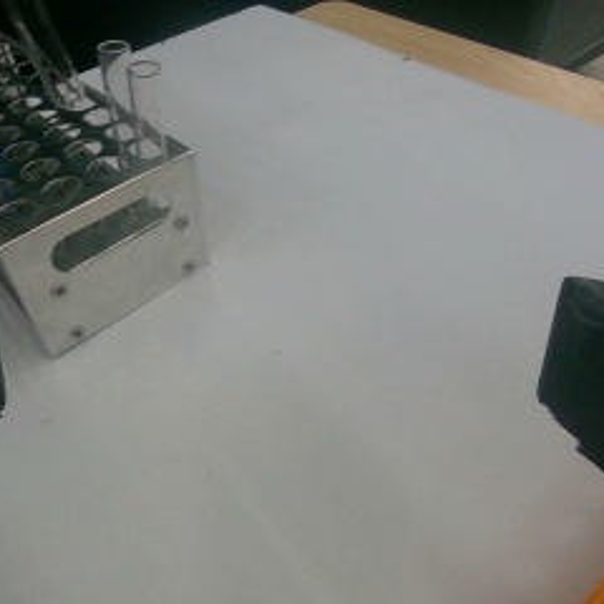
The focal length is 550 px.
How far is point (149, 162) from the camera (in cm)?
25.6
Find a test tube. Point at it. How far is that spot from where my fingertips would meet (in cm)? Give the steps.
Where the fingertips would meet: pixel (274, 333), depth ≈ 11.2 cm
Test tube: pixel (144, 69), depth ≈ 23.6 cm
Forward = object depth − fingertip depth = 23.6 − 11.2 = 12.4 cm
Right of the fingertips ≈ -4.6 cm
Down from the fingertips ≈ -10.7 cm
Distance = √(forward² + right² + down²) = √(12.4² + (-4.6)² + (-10.7)²) = 17.0 cm
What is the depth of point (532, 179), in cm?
33.3
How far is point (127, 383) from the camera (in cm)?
26.2
